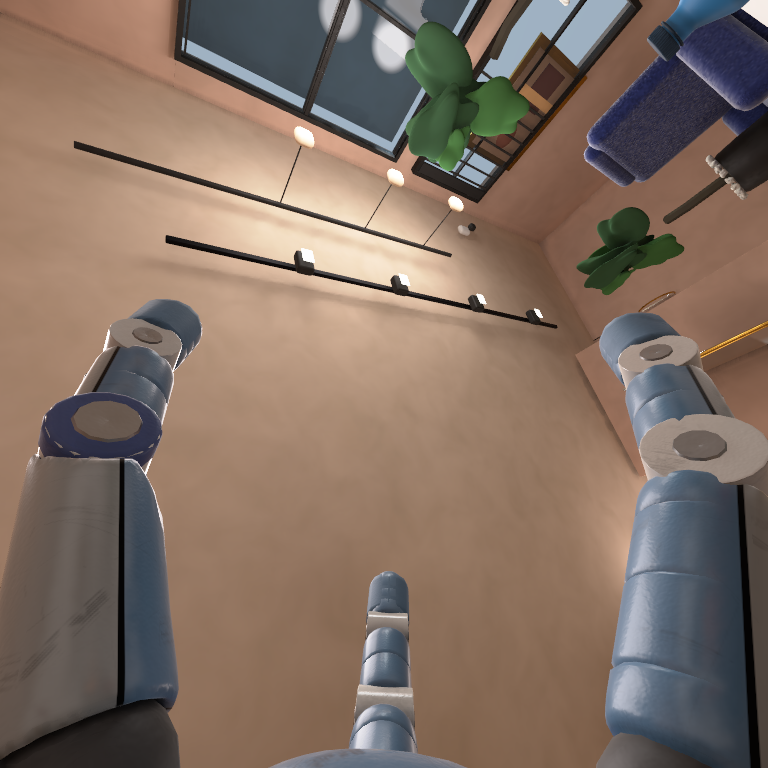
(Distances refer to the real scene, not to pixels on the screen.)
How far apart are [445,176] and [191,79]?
285.2 centimetres

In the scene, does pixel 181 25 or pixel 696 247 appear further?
pixel 696 247

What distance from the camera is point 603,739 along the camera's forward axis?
92.39 inches

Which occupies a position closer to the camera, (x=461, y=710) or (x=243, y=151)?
(x=461, y=710)

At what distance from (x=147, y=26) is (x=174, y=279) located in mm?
2301

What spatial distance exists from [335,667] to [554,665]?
5.232 ft

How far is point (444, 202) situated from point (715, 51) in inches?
135.43

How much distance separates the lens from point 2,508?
1.45 meters

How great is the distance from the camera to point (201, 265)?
2.50 meters

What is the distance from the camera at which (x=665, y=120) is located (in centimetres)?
242.2

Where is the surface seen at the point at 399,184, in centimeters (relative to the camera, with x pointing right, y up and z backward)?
(12.8, 165.3, -301.4)

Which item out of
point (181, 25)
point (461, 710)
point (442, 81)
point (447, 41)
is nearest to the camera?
point (461, 710)

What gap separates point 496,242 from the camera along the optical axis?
17.759 feet

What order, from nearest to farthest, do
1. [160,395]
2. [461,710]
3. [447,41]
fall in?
[160,395]
[461,710]
[447,41]

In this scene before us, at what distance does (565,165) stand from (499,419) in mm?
3992

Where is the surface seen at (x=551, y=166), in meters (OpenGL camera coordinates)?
(2.296, 2.981, -4.986)

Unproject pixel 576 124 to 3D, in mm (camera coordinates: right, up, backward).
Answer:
(2392, 3224, -4520)

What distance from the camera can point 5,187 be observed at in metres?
2.06

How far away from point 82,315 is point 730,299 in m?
5.32

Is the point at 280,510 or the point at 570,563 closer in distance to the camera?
the point at 280,510

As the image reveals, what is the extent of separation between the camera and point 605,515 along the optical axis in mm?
3532

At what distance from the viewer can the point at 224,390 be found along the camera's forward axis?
7.078 feet

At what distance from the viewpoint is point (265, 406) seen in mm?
2243
